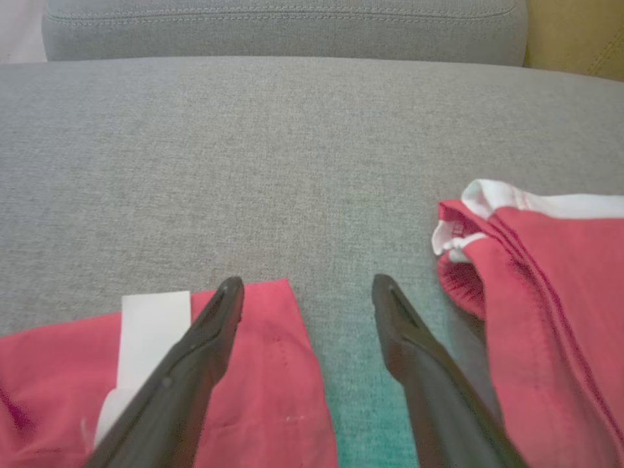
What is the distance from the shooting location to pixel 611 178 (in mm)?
177

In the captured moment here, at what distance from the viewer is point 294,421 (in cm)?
10.0

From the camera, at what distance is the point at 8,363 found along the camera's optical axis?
10.7 cm

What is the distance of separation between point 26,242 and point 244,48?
27.4cm

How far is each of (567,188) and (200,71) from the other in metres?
0.231

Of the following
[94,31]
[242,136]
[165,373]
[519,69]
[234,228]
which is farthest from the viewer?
[94,31]

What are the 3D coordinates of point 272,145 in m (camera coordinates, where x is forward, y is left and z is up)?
(0.175, 0.021, 0.047)

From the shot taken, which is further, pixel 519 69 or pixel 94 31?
pixel 94 31

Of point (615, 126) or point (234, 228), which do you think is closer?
point (234, 228)

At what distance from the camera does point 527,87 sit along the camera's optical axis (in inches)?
8.85

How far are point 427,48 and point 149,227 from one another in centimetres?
32.1

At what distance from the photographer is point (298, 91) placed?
0.204 metres

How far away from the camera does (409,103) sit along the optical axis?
0.202 meters

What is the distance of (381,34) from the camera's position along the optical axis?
32.4 centimetres

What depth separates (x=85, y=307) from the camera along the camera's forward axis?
125mm

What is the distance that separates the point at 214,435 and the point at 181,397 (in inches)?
1.96

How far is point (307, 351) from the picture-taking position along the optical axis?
0.113 metres

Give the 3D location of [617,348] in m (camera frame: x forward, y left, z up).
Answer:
(0.084, -0.083, -0.031)

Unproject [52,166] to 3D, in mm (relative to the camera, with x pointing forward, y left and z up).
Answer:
(163, 136, 36)

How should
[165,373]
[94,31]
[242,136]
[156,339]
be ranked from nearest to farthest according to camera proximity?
[165,373] → [156,339] → [242,136] → [94,31]

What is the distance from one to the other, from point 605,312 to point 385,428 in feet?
0.254

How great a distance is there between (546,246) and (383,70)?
0.567 ft

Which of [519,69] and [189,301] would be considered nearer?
[189,301]
